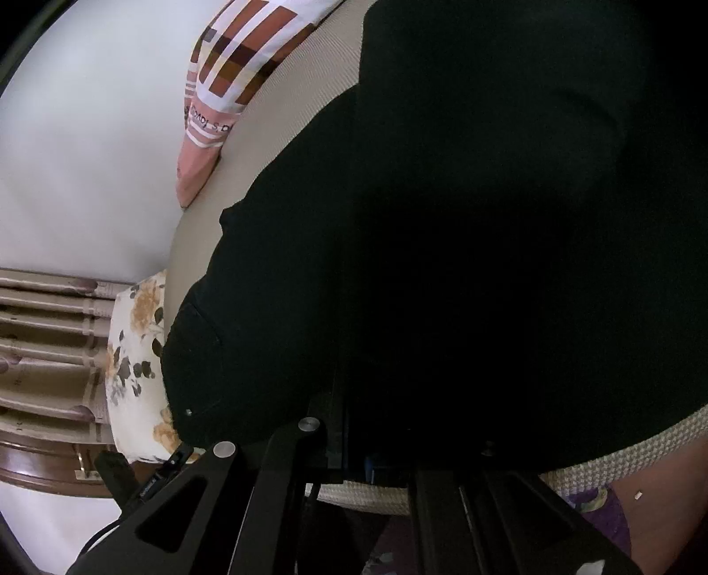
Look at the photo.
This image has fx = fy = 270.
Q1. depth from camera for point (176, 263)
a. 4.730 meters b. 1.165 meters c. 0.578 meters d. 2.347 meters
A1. c

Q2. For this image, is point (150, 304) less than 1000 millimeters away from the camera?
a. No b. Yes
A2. b

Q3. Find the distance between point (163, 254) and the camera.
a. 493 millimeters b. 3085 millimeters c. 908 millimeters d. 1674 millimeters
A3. c

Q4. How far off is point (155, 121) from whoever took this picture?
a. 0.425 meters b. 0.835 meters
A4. a

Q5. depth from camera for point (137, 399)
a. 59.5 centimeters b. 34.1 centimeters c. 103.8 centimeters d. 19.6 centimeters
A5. a

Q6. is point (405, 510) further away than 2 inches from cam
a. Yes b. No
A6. a

